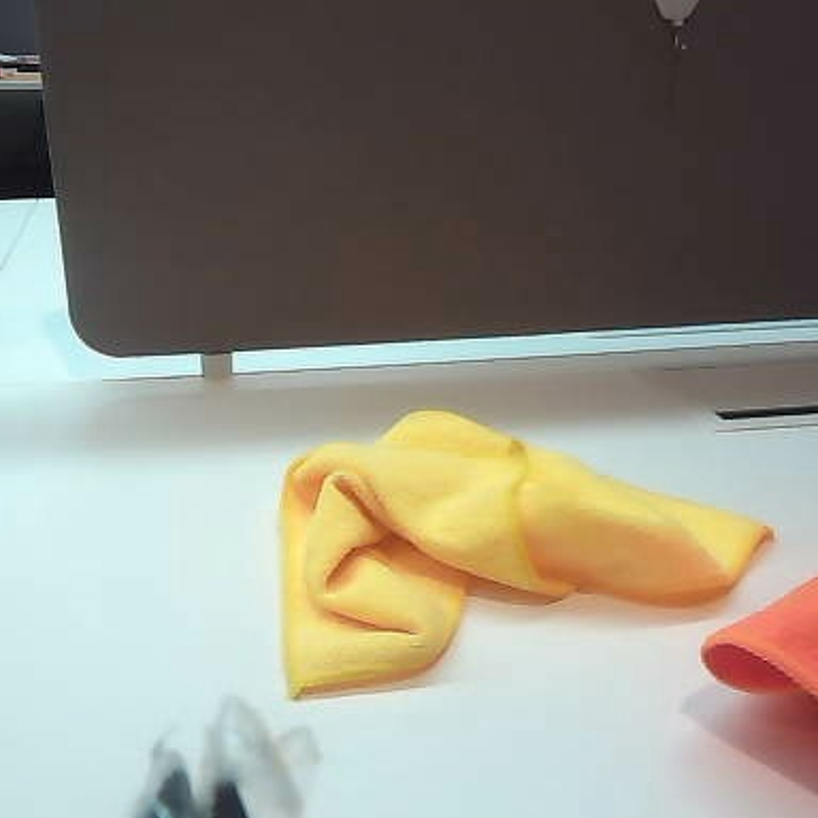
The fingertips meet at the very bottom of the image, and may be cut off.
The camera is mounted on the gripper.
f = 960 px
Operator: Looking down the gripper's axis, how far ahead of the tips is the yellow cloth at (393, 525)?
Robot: 31.0 centimeters
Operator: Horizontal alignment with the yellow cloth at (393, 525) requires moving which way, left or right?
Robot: right
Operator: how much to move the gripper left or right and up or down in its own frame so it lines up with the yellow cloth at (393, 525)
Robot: right by 5.4 centimeters / down by 18.1 centimeters
